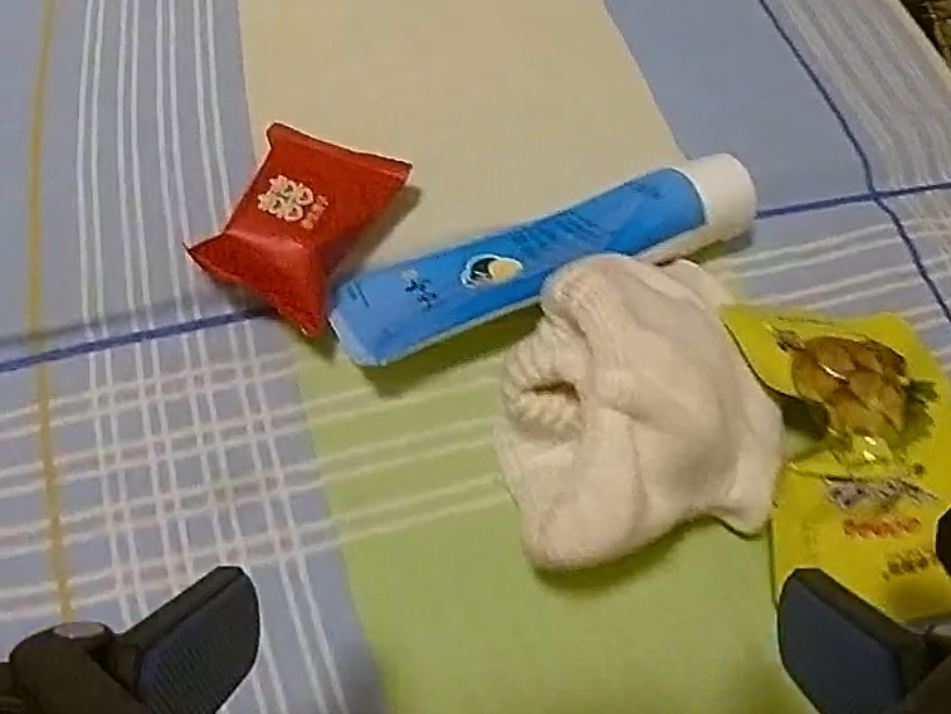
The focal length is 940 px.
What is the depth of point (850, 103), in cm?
36.2
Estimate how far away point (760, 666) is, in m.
0.240
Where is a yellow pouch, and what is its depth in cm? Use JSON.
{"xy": [861, 500], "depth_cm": 25.9}
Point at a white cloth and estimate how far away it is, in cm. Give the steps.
Position in the image: (638, 421)
Edges: (604, 255), (658, 536)
Size in pixels = √((658 − 604)² + (536 − 255)²) = 286 px
True size ≈ 7.1 cm
Depth = focal length × true size ÷ size in pixels = 940 × 7.1 ÷ 286 = 23.3 cm
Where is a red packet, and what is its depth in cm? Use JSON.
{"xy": [316, 193], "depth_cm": 26.7}
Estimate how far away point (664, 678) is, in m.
0.235
